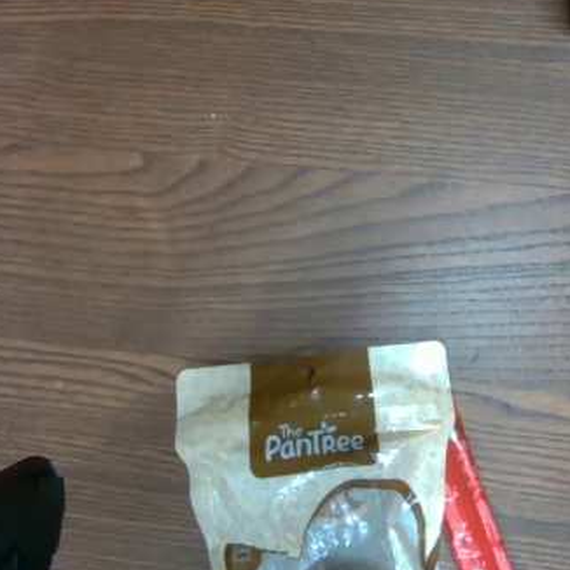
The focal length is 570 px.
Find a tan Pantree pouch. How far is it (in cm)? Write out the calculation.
Position in the image: (312, 437)
Edges: (189, 472), (443, 472)
Size in pixels = 443 - 189 = 254 px
Physical size ≈ 14.2 cm
Distance from the camera = focal length * physical size / size in pixels = 570 * 14.2 / 254 = 31.9 cm
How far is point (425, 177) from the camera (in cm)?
34.6
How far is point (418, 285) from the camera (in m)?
0.339
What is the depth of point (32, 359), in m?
0.341
